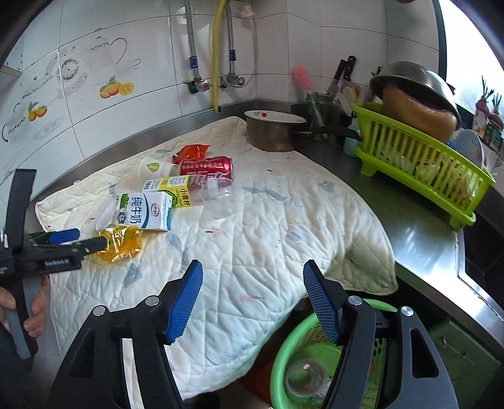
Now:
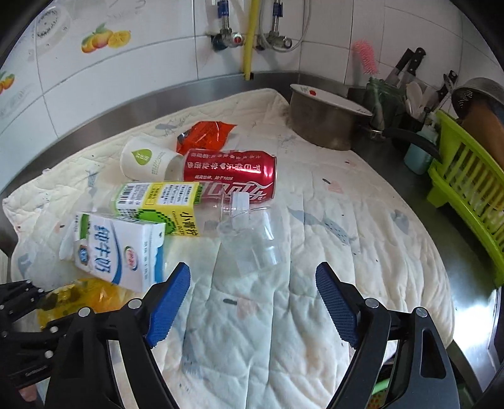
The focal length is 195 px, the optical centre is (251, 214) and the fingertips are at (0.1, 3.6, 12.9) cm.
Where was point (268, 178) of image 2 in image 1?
[227, 169]
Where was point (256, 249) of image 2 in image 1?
[223, 207]
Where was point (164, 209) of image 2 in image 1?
[171, 188]
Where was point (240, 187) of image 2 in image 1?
[212, 175]
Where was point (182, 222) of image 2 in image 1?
[181, 195]
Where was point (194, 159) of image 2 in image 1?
[185, 164]
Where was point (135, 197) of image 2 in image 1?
[153, 185]
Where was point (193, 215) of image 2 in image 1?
[187, 191]
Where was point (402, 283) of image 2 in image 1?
[321, 216]
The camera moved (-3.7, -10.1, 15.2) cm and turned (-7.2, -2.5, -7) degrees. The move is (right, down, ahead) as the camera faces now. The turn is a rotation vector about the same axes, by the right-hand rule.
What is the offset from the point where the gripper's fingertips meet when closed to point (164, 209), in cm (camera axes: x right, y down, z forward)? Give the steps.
Match in image 1: (171, 188)
Lens distortion: too large to triangulate
Depth by eye ~ 17.7 cm
Right of the camera ~ -8.5 cm
Down from the camera ~ -0.5 cm
Offset = (right, down, depth) - fingertips = (-8.5, -0.5, 17.7) - (0.1, 3.6, 12.9) = (-8.6, -4.1, 4.8) cm
Is that point where the fingertips would close? no
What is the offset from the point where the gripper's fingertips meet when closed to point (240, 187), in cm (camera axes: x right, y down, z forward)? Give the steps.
Match in image 1: (212, 175)
Lens distortion: small
With the camera's turn undone = (212, 175) rotated by (7.2, 2.5, 7) degrees = (226, 145)
Disparity in y = 145 - 187 = -42 px
Pixels from centre = 145 - 214 = -69 px
Depth = (focal length * move down - pixels from centre * move ahead) / disparity = (195 * (-10.1) - (-69) * 15.2) / (-42) = (-1969.5 - (-1048.8)) / (-42) = -920.7 / (-42) = 21.9 cm
Right of the camera = (x - centre x) * depth / focal length = (240 - 251) * 21.9 / 195 = -1.2 cm
Down from the camera = (y - centre y) * depth / focal length = (187 - 214) * 21.9 / 195 = -3.0 cm
Offset = (right, down, depth) - fingertips = (-1.2, -3.0, 21.9) - (0.1, 3.6, 12.9) = (-1.3, -6.6, 9.0) cm
Is that point where the fingertips would close? no
